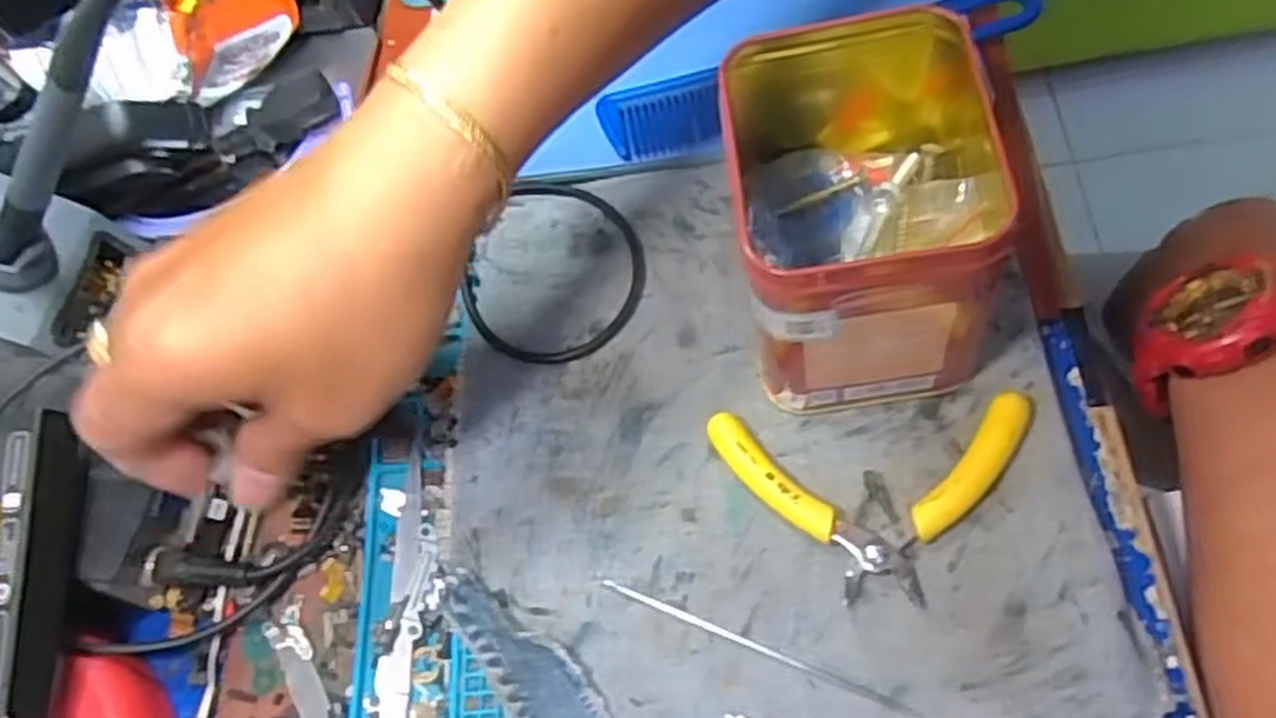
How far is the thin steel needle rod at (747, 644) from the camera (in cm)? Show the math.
Edge pixels: (600, 582), (922, 716)
Actual span ≈ 11.3 cm
Span in the image = √((922 - 600)² + (716 - 582)²) = 349 px
Focal length ≈ 920 px
Depth = focal length × actual span / span in the image = 920 × 11.3 / 349 = 29.8 cm
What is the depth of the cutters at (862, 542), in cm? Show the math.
Edge pixels: (706, 437), (1033, 414)
Actual span ≈ 11.0 cm
Span in the image = √((1033 - 706)² + (437 - 414)²) = 328 px
Depth = focal length × actual span / span in the image = 920 × 11.0 / 328 = 30.9 cm
